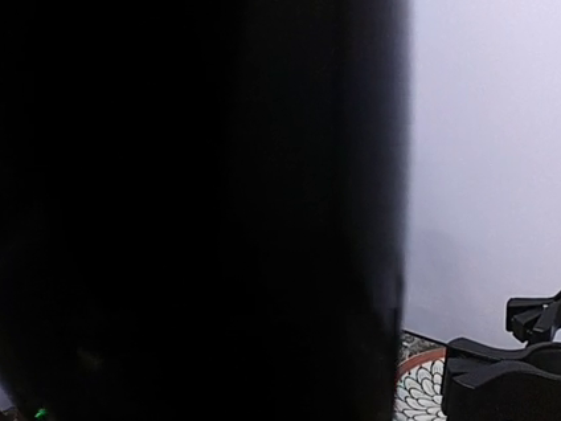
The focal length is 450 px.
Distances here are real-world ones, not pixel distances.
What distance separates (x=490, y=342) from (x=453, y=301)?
8.8cm

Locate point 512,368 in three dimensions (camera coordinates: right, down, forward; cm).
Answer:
(12.9, 8.8, 21.9)

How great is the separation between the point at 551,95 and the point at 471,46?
13.0 centimetres

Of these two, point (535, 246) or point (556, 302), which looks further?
point (535, 246)

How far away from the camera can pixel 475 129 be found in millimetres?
580

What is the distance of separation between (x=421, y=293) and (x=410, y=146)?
0.783 ft

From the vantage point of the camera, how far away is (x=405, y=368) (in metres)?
0.558

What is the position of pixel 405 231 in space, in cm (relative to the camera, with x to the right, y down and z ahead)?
(20.0, 3.2, 70.5)

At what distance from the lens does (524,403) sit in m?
0.217

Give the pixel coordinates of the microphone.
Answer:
(172,216)

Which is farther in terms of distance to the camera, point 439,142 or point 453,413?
point 439,142

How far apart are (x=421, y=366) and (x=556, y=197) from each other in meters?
0.290

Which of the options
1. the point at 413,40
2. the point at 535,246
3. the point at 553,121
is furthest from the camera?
the point at 413,40

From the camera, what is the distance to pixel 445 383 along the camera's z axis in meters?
0.241

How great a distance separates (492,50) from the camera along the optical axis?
1.755 feet

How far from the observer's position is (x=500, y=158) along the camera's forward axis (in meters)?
0.562

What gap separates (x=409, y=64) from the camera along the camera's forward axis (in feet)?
2.082

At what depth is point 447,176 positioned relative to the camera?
0.631 metres

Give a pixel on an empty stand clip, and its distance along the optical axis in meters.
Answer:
[519,379], 0.216 meters
